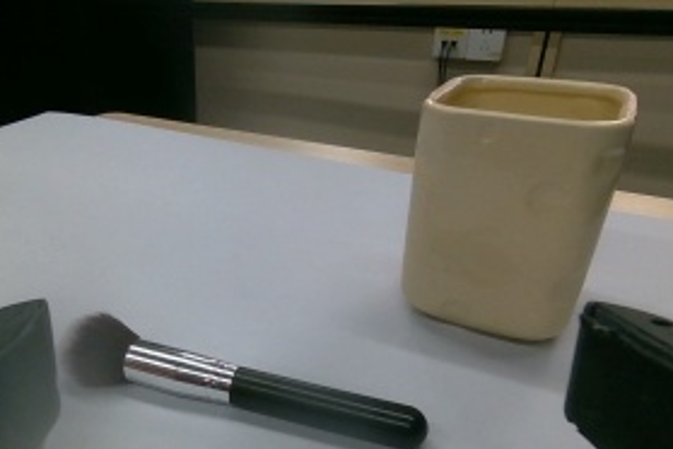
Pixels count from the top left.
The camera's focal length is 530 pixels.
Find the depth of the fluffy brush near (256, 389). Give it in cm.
21.6 cm

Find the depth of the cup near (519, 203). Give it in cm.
21.8 cm

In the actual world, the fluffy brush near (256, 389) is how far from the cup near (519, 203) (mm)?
134 mm

